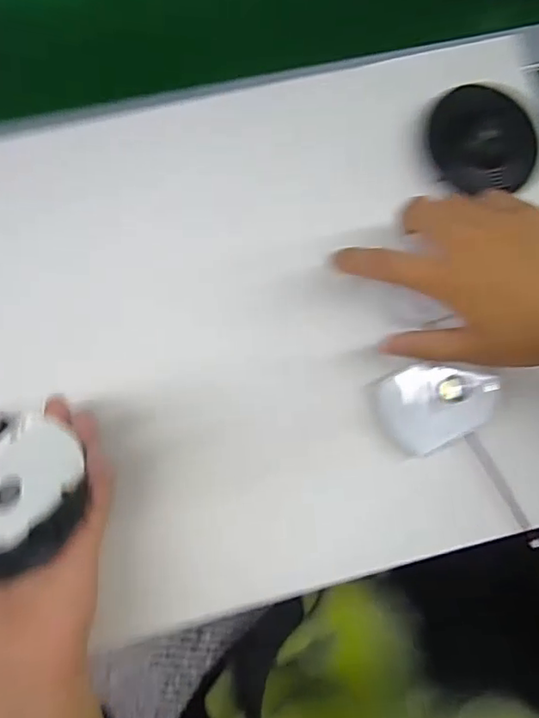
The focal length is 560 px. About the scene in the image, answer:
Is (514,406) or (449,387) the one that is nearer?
(449,387)

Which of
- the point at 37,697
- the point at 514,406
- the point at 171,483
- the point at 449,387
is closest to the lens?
the point at 37,697

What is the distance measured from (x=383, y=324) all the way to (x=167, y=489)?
0.665 ft

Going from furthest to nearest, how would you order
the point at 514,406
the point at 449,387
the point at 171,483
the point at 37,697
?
1. the point at 514,406
2. the point at 171,483
3. the point at 449,387
4. the point at 37,697

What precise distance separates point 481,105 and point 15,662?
475 millimetres

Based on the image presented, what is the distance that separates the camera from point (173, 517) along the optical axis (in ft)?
1.40

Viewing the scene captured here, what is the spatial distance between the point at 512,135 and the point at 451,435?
0.23 meters

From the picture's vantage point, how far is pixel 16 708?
314mm

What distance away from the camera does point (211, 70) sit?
2.338ft

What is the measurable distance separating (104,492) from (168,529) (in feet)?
0.29

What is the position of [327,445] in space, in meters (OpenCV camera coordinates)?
(0.044, 0.065, 0.430)

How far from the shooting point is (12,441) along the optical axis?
362 mm

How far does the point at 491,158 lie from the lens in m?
0.41

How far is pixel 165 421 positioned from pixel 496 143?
0.33 m

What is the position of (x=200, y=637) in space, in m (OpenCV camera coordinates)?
(-0.063, 0.260, 0.550)

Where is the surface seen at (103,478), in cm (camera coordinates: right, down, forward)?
(-10.0, 7.2, 35.2)

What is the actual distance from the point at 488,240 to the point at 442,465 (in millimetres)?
162

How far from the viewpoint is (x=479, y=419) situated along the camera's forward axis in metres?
0.38

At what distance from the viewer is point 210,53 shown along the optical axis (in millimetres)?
700

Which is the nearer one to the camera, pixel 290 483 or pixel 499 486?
pixel 499 486

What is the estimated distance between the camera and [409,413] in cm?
39.6

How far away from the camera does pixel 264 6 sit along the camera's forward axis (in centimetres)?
66.1

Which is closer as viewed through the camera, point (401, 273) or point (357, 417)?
point (401, 273)
